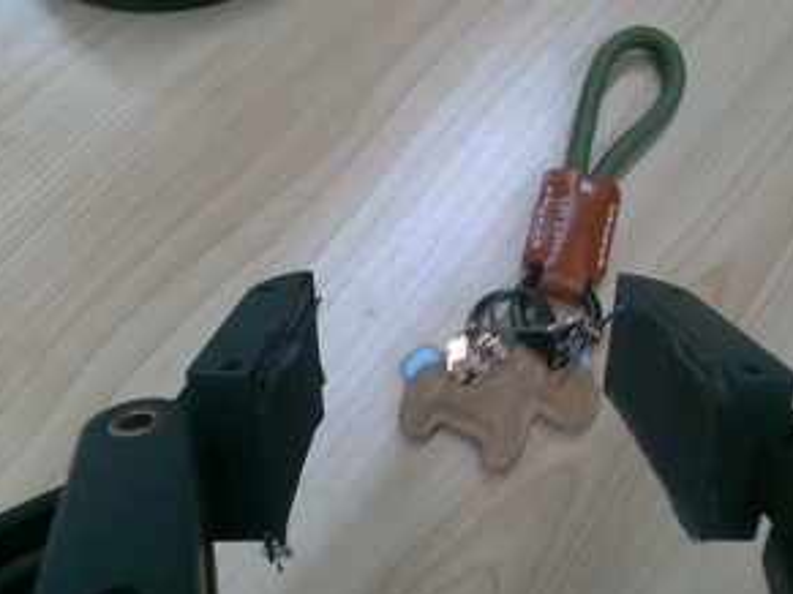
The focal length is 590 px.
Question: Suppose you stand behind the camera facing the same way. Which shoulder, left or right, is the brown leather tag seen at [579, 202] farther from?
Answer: Left.

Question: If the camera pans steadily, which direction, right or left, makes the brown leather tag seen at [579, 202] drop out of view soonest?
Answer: Left.

